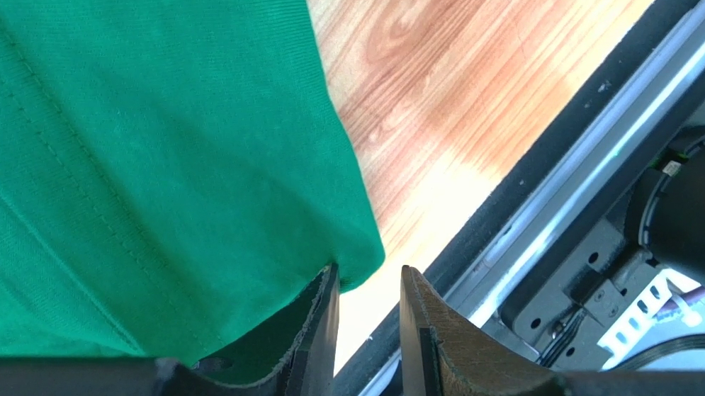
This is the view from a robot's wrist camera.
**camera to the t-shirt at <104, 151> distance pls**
About 5 inches.

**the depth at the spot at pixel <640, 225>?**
About 8 inches.

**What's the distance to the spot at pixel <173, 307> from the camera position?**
About 5 inches.

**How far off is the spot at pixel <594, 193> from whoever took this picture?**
About 8 inches.

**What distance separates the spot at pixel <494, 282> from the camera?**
About 8 inches.

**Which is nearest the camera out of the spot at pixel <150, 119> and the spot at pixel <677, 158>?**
The spot at pixel <150, 119>.

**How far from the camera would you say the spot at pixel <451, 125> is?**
About 6 inches.

